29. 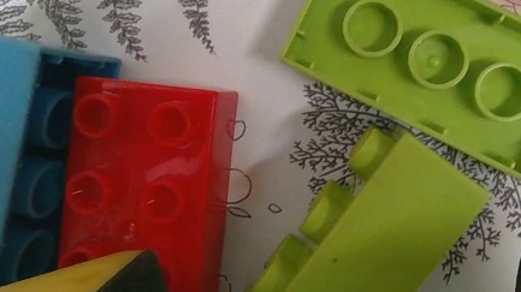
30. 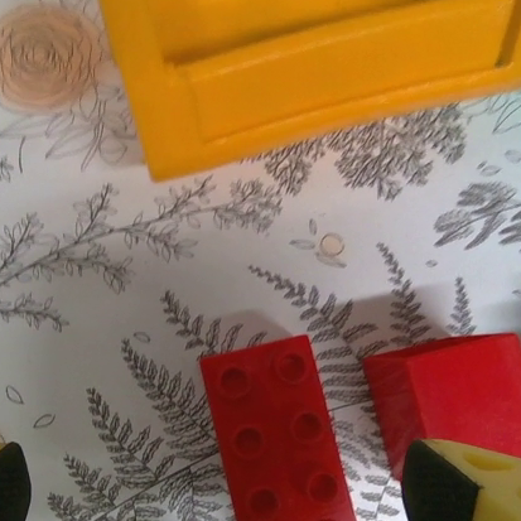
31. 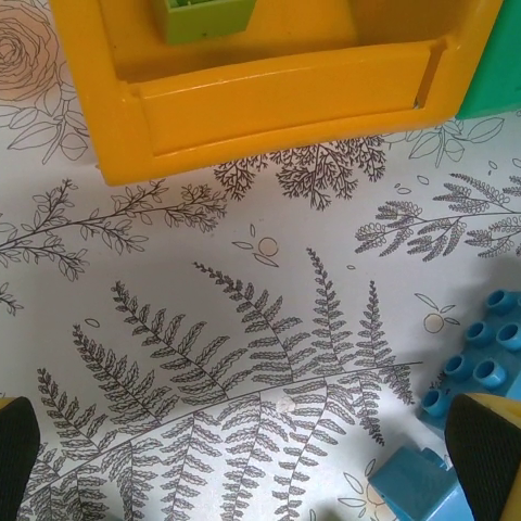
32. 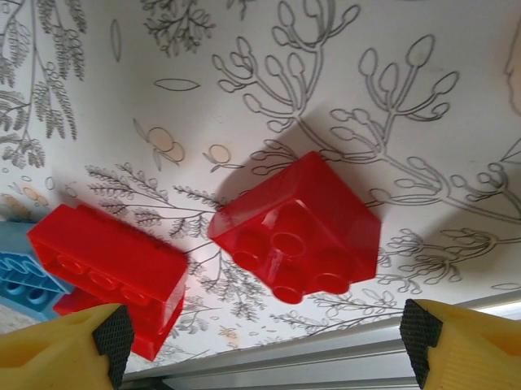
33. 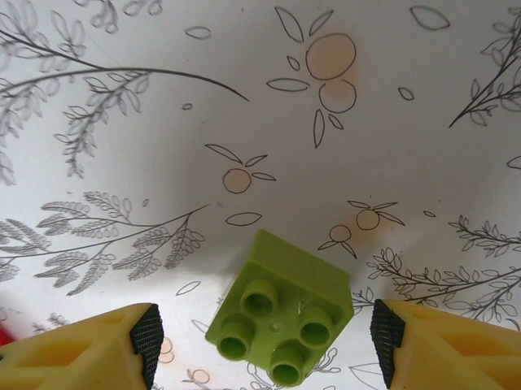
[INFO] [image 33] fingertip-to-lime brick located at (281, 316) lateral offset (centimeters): 0.4 right
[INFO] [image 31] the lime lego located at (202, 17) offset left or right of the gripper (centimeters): 1.2 left
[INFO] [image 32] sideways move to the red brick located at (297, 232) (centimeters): 0.7 right
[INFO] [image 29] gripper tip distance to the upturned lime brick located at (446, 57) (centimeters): 5.2
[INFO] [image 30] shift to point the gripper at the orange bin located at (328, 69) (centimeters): 3.0 right, 6.7 up
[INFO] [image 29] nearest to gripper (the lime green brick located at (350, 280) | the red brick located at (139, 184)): lime green brick
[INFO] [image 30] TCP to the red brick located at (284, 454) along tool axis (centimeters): 2.9
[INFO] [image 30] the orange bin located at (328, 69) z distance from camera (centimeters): 12.7
